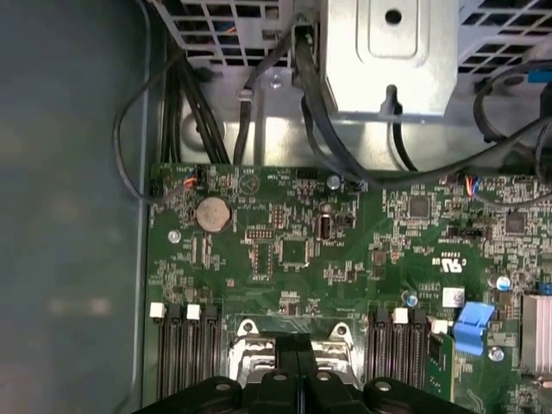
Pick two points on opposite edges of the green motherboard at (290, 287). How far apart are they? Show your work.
True size ≈ 22.7 cm
Edges: (147, 283), (525, 294)
Apparent size = sqrt((525 - 147)^2 + (294 - 283)^2) = 378 px
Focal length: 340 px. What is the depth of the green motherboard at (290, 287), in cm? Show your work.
Depth = focal length * true size / apparent size = 340 * 22.7 / 378 = 20.4 cm
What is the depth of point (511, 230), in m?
0.20
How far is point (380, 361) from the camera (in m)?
0.20
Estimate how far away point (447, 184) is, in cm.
20.4
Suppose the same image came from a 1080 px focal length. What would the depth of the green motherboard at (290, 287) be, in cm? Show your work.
Depth = focal length * true size / apparent size = 1080 * 22.7 / 378 = 64.9 cm
